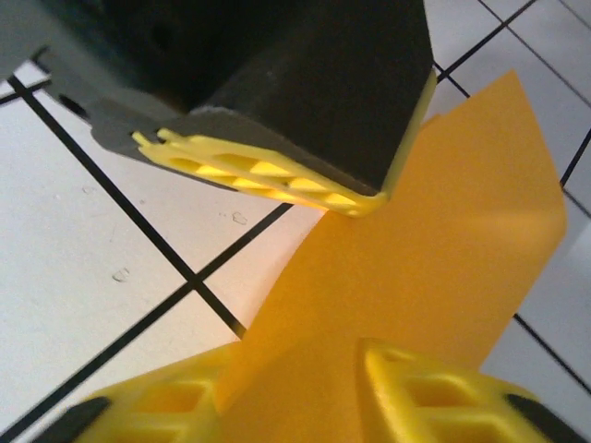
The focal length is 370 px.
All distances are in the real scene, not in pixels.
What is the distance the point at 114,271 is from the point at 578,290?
0.227m

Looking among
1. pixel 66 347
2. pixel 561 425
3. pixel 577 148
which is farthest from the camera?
pixel 577 148

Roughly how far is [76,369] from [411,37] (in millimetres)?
129

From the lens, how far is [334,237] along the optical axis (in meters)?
0.154

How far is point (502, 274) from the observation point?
6.93 inches

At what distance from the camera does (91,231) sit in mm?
129

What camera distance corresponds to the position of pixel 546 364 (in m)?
0.169

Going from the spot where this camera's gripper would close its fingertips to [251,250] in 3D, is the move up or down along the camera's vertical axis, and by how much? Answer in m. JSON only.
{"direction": "up", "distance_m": 0.024}

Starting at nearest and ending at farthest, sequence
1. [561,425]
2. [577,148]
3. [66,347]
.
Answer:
[561,425] → [66,347] → [577,148]

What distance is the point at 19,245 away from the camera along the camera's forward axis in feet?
0.395

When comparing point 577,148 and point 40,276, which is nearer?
point 40,276

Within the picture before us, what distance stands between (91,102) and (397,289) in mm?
133

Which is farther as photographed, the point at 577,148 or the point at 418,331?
the point at 577,148

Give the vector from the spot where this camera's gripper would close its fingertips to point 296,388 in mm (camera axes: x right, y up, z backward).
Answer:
(-1, -21, -31)

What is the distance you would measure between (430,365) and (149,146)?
0.069m

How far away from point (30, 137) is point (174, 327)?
0.089 meters

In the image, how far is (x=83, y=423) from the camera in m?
0.058

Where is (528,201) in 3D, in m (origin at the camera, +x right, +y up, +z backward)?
(0.130, 0.013, -0.201)

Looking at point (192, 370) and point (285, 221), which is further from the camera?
point (285, 221)

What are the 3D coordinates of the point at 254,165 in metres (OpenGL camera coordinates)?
(-0.008, 0.011, -0.068)

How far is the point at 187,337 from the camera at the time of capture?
0.126 meters

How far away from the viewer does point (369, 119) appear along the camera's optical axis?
6.3cm

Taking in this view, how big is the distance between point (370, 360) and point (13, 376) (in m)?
0.106

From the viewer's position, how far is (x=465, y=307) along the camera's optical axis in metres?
0.162

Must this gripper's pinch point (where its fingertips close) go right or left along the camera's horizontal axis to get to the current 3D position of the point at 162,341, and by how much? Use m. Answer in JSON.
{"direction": "left", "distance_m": 0.047}

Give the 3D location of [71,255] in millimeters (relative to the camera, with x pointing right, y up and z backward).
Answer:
(-77, -10, -124)

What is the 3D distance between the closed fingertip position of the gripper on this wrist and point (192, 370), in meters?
0.030
